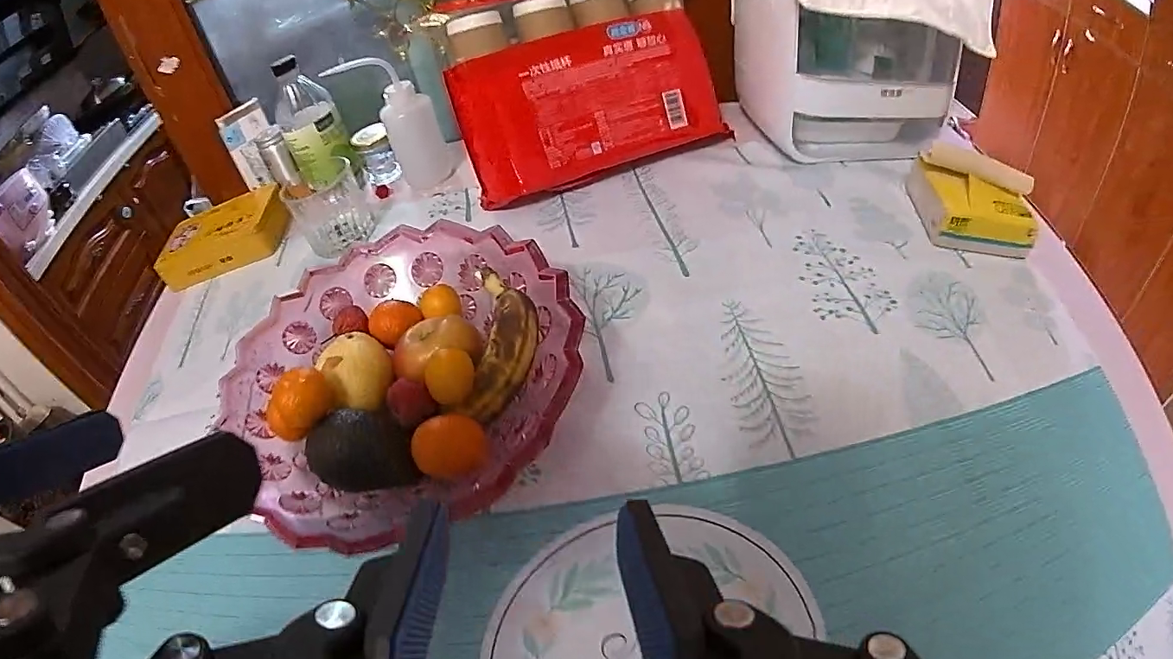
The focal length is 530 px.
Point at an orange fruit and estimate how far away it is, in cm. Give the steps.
Position in the image: (445, 446)
Edge pixels: (412, 456), (485, 435)
Apparent size = √((485 - 412)² + (456 - 435)²) = 76 px
Physical size ≈ 4.6 cm
Depth = focal length · physical size / apparent size = 530 · 4.6 / 76 = 32.1 cm
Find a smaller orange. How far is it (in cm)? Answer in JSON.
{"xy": [450, 371], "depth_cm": 32.8}
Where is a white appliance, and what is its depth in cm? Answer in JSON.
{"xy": [854, 9], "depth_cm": 32.0}
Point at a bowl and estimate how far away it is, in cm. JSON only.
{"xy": [311, 516], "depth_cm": 30.2}
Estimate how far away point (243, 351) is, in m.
0.382
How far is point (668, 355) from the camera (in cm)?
38.7
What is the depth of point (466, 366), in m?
0.331
